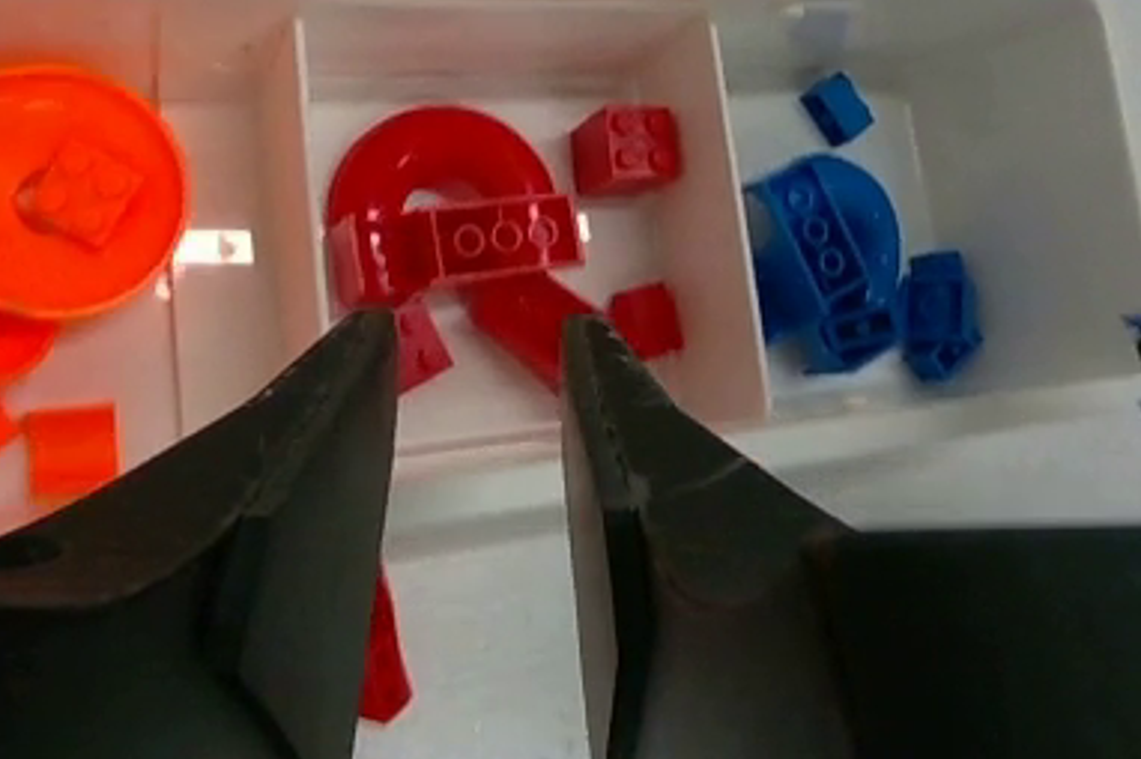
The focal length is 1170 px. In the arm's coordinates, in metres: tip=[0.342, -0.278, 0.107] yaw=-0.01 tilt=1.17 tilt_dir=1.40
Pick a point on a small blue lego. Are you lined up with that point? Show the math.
Small blue lego: pixel (939, 297)
Going straight down, the gripper lands at: (341, 405)
Error right in the image ≈ 0.141 m
Error up in the image ≈ 0.027 m
Image right, in the arm's axes = (cos(yaw), sin(yaw)) = (cos(-0.01), sin(-0.01)) = (1.000, -0.010)
Image up, in the arm's axes = (-sin(yaw), cos(yaw)) = (0.010, 1.000)
Move = error right * image right + error up * image up = 0.141 * (1.000, -0.010) + 0.027 * (0.010, 1.000) = (0.141, 0.026) m
New position = tip + move = (0.342, -0.278) + (0.141, 0.026) = (0.483, -0.252) m
Distance to move = sqrt(0.141^2 + 0.026^2) = 0.143 m
Lined up (within 0.02 m)? 0.143 >= 0.02, so no
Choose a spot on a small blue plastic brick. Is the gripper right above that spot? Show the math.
Small blue plastic brick: pixel (834, 103)
Going straight down, the gripper lands at: (341, 405)
Error right in the image ≈ 0.116 m
Error up in the image ≈ 0.075 m
Image right, in the arm's axes = (cos(yaw), sin(yaw)) = (cos(-0.01), sin(-0.01)) = (1.000, -0.010)
Image up, in the arm's axes = (-sin(yaw), cos(yaw)) = (0.010, 1.000)
Move = error right * image right + error up * image up = 0.116 * (1.000, -0.010) + 0.075 * (0.010, 1.000) = (0.117, 0.074) m
New position = tip + move = (0.342, -0.278) + (0.117, 0.074) = (0.459, -0.204) m
Distance to move = sqrt(0.117^2 + 0.074^2) = 0.138 m
Lined up (within 0.02 m)? 0.138 >= 0.02, so no
